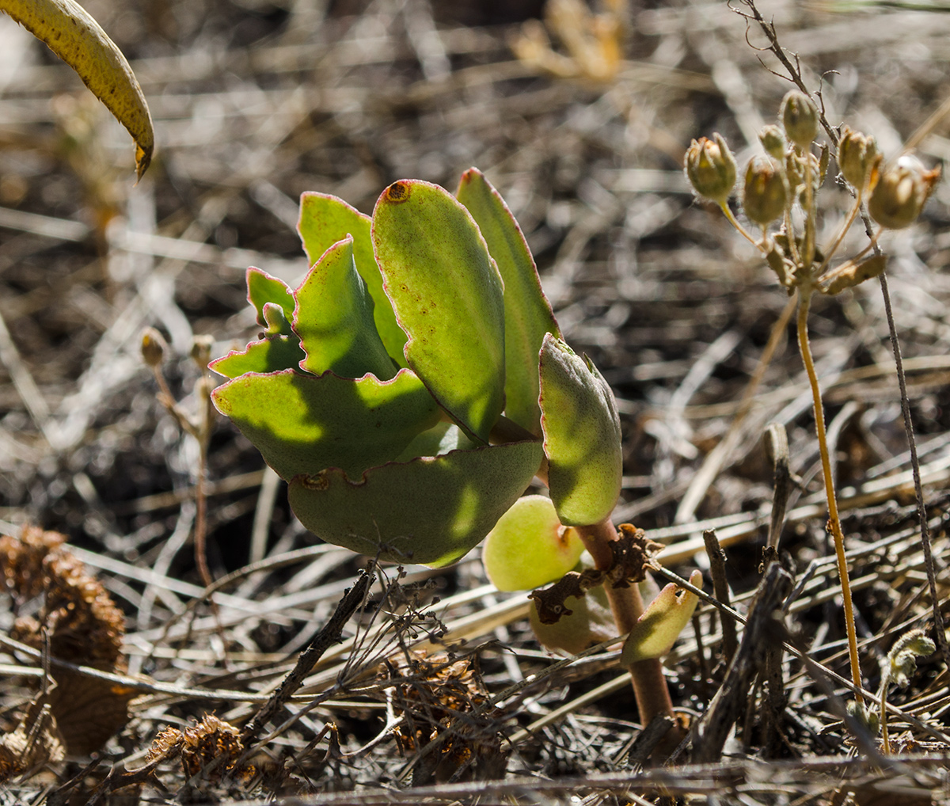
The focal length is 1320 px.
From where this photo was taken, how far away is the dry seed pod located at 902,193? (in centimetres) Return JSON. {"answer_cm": 27.1}
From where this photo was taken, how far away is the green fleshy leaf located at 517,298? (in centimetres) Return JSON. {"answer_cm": 33.1}
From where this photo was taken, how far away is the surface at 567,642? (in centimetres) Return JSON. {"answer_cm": 34.1}
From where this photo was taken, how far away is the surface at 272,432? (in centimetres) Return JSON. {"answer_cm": 30.6}
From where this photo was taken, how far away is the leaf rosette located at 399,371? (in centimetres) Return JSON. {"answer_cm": 31.5}
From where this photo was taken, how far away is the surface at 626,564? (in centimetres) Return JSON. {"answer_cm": 32.3}
